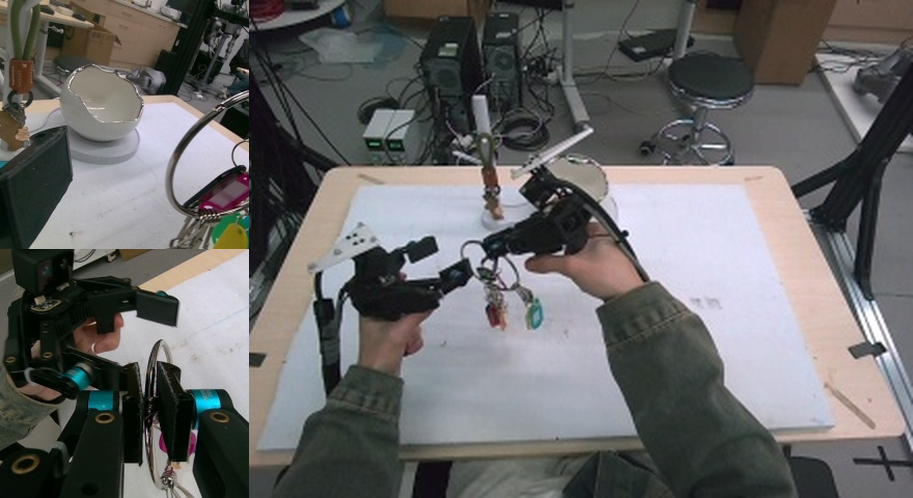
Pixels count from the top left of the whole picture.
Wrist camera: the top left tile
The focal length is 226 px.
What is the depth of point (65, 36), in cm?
239.2
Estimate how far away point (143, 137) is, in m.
0.466
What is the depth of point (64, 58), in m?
1.365
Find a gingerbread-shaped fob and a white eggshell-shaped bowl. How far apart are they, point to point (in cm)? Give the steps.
Gingerbread-shaped fob: at (9, 129), depth ≈ 27.0 cm
White eggshell-shaped bowl: at (102, 104), depth ≈ 42.6 cm
Offset in the image plane ≈ 8.9 cm
Depth offset = 42.6 - 27.0 = 15.6 cm
Straight-line distance = √(offset in the image plane² + depth offset²) = √(8.9² + 15.6²) = 18.0 cm
